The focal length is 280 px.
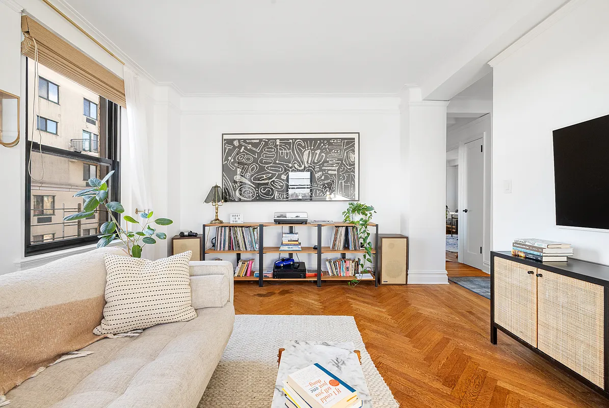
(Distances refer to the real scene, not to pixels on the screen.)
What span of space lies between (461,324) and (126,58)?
4196mm

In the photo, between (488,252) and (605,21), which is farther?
(488,252)

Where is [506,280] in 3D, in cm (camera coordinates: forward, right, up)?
(201, 145, -55)

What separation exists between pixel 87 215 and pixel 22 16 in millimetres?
1425

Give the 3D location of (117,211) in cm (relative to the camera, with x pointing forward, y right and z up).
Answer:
(232, -154, -6)

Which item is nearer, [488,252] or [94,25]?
[94,25]

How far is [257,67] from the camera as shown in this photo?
3.13 meters

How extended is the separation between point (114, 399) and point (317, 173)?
329 centimetres

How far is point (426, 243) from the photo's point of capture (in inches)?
146

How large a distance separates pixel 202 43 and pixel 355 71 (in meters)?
1.65

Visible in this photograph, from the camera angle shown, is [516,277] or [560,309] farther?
[516,277]

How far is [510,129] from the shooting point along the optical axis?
2.39 meters

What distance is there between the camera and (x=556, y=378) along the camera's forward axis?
5.70ft

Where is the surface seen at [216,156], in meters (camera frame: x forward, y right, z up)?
(3.99, -1.25, 0.67)

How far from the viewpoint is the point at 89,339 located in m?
1.38

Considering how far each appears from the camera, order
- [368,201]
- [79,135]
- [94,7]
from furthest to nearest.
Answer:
1. [368,201]
2. [79,135]
3. [94,7]

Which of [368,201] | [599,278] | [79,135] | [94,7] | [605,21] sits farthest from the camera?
[368,201]

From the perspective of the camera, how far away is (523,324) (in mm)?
1849

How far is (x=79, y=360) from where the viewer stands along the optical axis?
1220 millimetres

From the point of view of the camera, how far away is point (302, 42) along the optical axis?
8.63ft

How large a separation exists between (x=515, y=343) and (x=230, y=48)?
11.6ft

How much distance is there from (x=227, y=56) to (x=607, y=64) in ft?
9.74

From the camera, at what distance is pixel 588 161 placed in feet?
5.53
